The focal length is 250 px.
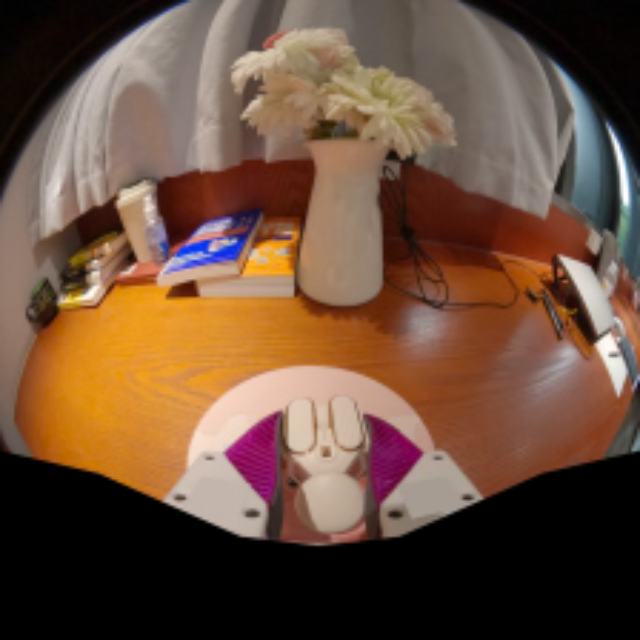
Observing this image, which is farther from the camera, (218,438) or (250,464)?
(218,438)

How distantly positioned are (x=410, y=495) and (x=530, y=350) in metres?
0.40

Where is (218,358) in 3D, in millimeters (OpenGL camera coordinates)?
(-131, -50, -300)

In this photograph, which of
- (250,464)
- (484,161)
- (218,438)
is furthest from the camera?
(484,161)

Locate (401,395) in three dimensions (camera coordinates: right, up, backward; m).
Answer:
(0.092, -0.087, -0.265)

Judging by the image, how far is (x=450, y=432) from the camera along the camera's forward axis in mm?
227

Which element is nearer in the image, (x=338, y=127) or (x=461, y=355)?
(x=338, y=127)

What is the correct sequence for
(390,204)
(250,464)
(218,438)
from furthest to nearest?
(390,204), (218,438), (250,464)

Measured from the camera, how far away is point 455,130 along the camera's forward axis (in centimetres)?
27.5

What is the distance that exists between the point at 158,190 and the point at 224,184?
18.2cm

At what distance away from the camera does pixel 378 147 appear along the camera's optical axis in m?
0.22

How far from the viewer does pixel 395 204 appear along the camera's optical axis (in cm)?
48.1

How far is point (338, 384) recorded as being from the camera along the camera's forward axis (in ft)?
0.89

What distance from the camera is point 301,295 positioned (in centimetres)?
39.2

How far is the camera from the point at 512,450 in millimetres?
196

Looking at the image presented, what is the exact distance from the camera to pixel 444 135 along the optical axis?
0.18m

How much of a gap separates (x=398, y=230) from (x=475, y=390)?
1.309 feet

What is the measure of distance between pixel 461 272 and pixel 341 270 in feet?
0.98

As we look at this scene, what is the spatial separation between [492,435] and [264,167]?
60.3cm

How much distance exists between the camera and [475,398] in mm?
256

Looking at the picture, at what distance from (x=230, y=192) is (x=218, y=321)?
0.32 meters

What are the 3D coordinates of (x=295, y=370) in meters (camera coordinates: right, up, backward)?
(-0.029, -0.059, -0.284)

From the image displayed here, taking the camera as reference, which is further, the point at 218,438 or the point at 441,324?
the point at 441,324
